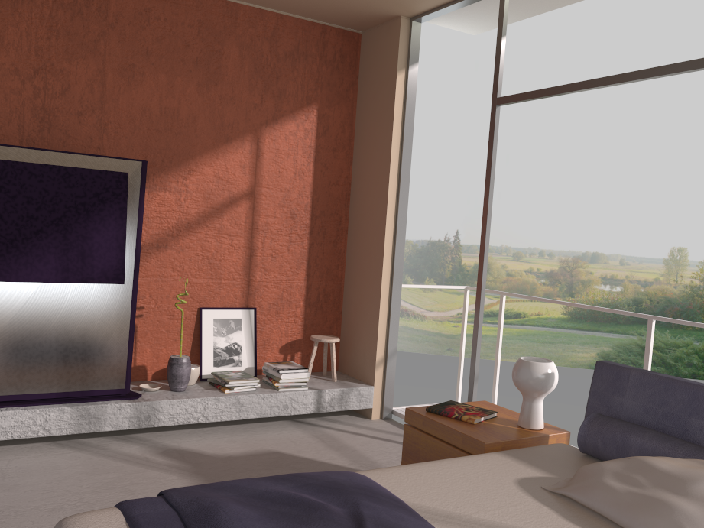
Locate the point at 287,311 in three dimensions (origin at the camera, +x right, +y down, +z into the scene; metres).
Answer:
(-0.53, 0.39, 5.56)

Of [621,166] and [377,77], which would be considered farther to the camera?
[621,166]

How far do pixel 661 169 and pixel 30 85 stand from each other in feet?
66.4

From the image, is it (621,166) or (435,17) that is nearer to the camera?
(435,17)

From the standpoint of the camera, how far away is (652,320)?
424cm

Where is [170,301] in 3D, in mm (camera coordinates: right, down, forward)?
(-1356, 280, 5056)

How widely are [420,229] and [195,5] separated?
17.5 m

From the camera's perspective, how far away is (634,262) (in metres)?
21.1

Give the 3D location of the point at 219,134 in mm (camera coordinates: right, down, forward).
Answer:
(-1004, -980, 5157)

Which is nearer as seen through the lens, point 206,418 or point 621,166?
point 206,418

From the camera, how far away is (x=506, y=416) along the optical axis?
3.57 meters

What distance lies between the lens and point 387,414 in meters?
5.41

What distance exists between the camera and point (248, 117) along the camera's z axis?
5261mm

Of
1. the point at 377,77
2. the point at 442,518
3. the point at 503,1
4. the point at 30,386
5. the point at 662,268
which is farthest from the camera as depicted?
the point at 662,268

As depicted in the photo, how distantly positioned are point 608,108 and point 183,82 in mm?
18883

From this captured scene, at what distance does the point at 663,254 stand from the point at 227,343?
62.4 ft

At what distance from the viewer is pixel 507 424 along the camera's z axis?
340 centimetres

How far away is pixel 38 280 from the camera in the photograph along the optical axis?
4180mm

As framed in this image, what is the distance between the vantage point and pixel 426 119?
22.0 m

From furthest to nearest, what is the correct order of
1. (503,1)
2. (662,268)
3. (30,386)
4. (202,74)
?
(662,268) → (202,74) → (503,1) → (30,386)

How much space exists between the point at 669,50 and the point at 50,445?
2157 centimetres

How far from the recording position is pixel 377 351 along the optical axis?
17.5ft

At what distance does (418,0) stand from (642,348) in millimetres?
19008
